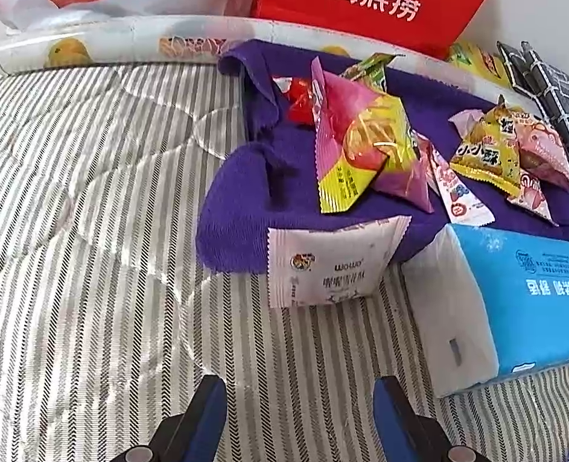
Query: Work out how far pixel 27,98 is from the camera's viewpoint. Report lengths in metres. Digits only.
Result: 0.259
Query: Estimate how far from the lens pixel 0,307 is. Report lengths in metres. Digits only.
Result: 0.159
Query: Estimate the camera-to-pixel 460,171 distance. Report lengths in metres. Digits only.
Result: 0.307
